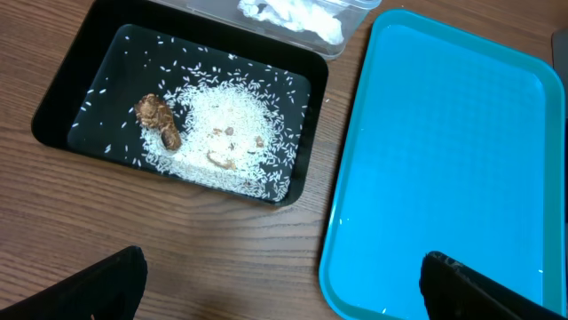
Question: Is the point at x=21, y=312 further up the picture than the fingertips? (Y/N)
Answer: N

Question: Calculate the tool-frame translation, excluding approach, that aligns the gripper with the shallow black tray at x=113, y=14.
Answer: Left by 19.8 cm; up by 7.8 cm

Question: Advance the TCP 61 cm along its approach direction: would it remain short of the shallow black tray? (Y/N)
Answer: N

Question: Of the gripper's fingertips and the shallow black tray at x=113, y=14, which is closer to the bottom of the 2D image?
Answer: The gripper's fingertips

